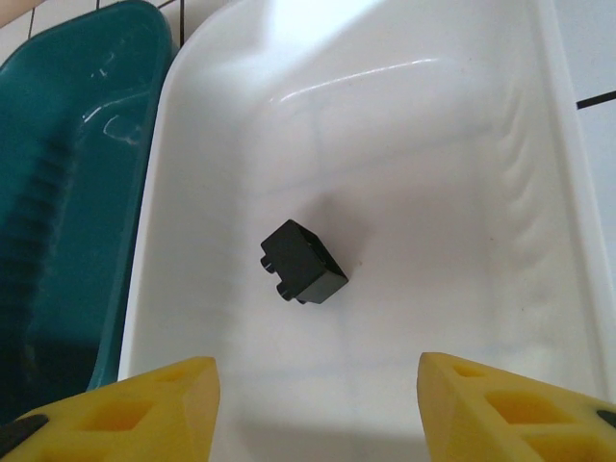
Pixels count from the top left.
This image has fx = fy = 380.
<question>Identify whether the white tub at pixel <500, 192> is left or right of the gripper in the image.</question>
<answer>Pretty sure it's right.</answer>
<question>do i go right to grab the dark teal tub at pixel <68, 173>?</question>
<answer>nope</answer>
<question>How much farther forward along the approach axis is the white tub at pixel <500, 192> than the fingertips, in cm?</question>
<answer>About 9.2 cm, forward only.</answer>
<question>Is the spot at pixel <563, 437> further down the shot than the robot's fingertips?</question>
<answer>Yep.</answer>
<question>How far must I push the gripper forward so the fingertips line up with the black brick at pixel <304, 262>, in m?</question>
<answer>Looks like 0.075 m.</answer>
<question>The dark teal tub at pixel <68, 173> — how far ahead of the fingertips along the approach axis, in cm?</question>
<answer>Something like 21.5 cm.</answer>
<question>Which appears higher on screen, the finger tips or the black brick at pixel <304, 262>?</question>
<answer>In the photo, the black brick at pixel <304, 262> appears higher than the finger tips.</answer>
